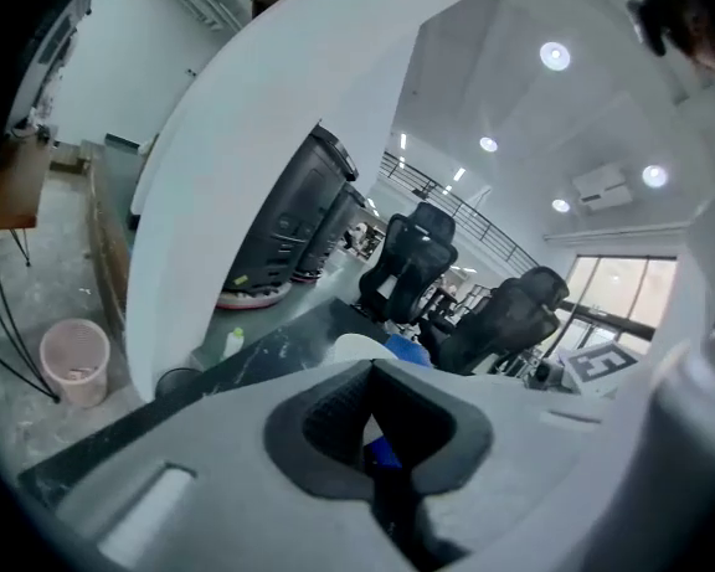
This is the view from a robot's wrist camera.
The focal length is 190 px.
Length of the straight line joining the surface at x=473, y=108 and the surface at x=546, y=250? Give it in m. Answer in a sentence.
The actual distance between the surface at x=473, y=108 and the surface at x=546, y=250 is close to 5.906 m.
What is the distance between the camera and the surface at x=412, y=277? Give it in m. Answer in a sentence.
The depth of the surface at x=412, y=277 is 1.221 m.
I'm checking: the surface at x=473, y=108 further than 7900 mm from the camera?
No.
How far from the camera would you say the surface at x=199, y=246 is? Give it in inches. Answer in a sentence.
Relative to the camera, the surface at x=199, y=246 sits at a depth of 16.7 in.
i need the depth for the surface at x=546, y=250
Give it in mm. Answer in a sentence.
The surface at x=546, y=250 appears at a camera distance of 5233 mm.
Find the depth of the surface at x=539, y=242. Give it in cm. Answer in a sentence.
The surface at x=539, y=242 lies at roughly 528.5 cm from the camera.
